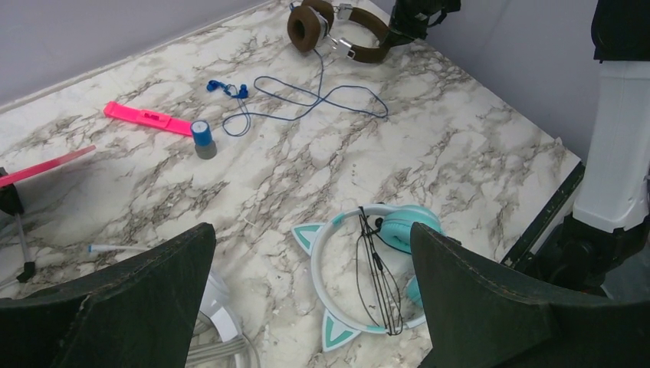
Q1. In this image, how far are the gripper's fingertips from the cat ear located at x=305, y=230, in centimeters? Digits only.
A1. 33.2

